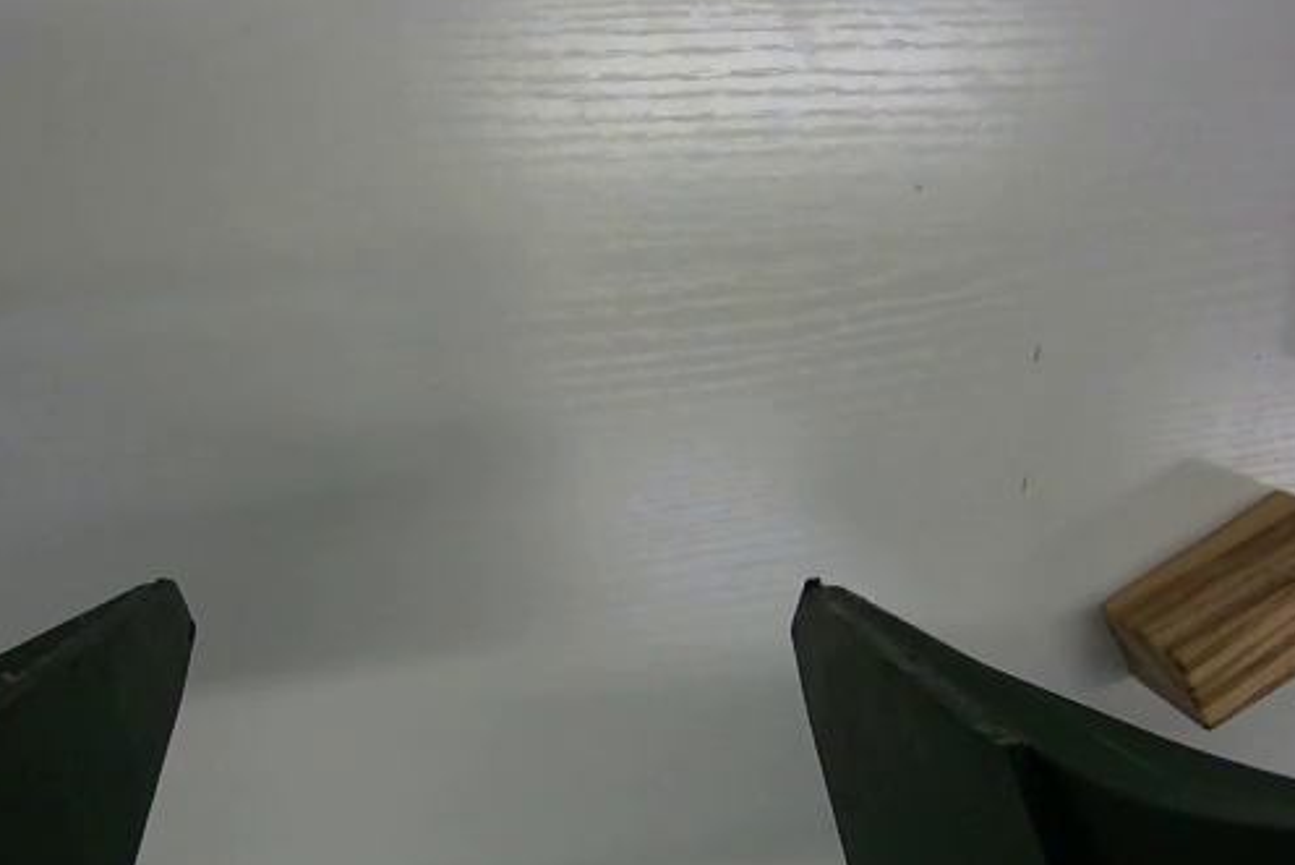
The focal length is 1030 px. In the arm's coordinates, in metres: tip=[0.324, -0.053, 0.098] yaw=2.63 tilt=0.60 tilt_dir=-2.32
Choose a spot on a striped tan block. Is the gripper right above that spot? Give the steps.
Striped tan block: at (1249, 607)
Where the gripper would land: (439, 448)
Offset right in the picture ~ 0.201 m
Offset up in the picture ~ -0.046 m
Picture right, in the arm's axes = (cos(yaw), sin(yaw)) = (cos(2.63), sin(2.63)) = (-0.872, 0.490)
Picture up, in the arm's axes = (-sin(yaw), cos(yaw)) = (-0.490, -0.872)
Move = offset right * picture right + offset up * picture up = 0.201 * (-0.872, 0.490) + (-0.046) * (-0.490, -0.872) = (-0.153, 0.139) m
New position = tip + move = (0.324, -0.053) + (-0.153, 0.139) = (0.171, 0.086) m
Distance to move = sqrt((-0.153)**2 + 0.139**2) = 0.207 m
Lined up (within 0.02 m)? 0.207 >= 0.02, so no
